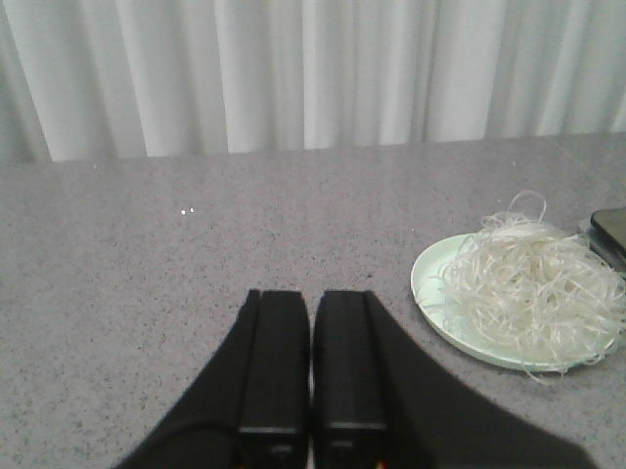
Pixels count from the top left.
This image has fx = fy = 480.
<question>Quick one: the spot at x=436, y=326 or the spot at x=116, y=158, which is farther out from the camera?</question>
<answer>The spot at x=116, y=158</answer>
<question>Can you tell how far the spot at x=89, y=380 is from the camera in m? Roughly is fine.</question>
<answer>0.41 metres</answer>
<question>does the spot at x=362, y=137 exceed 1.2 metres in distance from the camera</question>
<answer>No</answer>
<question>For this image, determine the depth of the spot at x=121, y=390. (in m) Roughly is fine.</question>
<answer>0.40 metres</answer>
